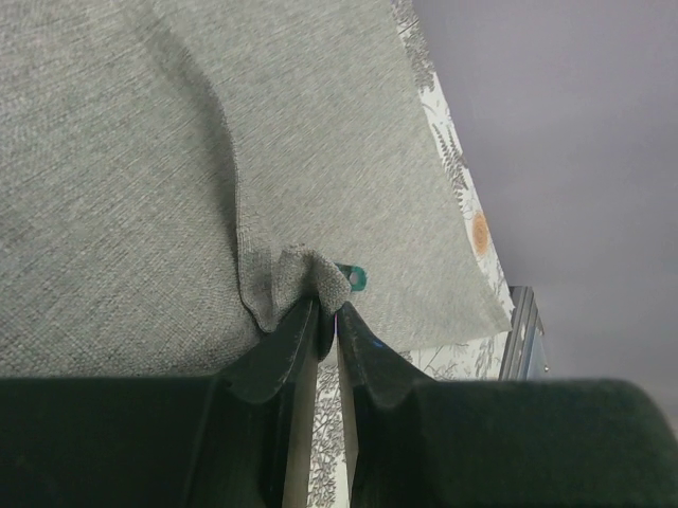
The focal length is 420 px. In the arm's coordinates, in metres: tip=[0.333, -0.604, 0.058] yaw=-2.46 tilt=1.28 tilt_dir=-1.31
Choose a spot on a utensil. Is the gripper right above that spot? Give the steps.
Utensil: pixel (358, 278)
Going straight down, the gripper lands at: (272, 310)
Error right in the image ≈ 0.052 m
Error up in the image ≈ 0.017 m
Image right, in the arm's axes = (cos(yaw), sin(yaw)) = (cos(-2.46), sin(-2.46)) = (-0.777, -0.630)
Image up, in the arm's axes = (-sin(yaw), cos(yaw)) = (0.630, -0.777)
Move = error right * image right + error up * image up = 0.052 * (-0.777, -0.630) + 0.017 * (0.630, -0.777) = (-0.030, -0.046) m
New position = tip + move = (0.333, -0.604) + (-0.030, -0.046) = (0.303, -0.650) m
Distance to move = sqrt((-0.030)^2 + (-0.046)^2) = 0.055 m
Lined up (within 0.02 m)? 0.055 >= 0.02, so no
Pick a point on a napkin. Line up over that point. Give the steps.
Napkin: pixel (127, 159)
Going straight down, the gripper lands at: (272, 310)
Error right in the image ≈ -0.063 m
Error up in the image ≈ 0.041 m
Image right, in the arm's axes = (cos(yaw), sin(yaw)) = (cos(-2.46), sin(-2.46)) = (-0.777, -0.630)
Image up, in the arm's axes = (-sin(yaw), cos(yaw)) = (0.630, -0.777)
Move = error right * image right + error up * image up = -0.063 * (-0.777, -0.630) + 0.041 * (0.630, -0.777) = (0.075, 0.008) m
New position = tip + move = (0.333, -0.604) + (0.075, 0.008) = (0.408, -0.596) m
Distance to move = sqrt(0.075^2 + 0.008^2) = 0.075 m
Lined up to begin with (within 0.02 m)? 0.075 >= 0.02, so no
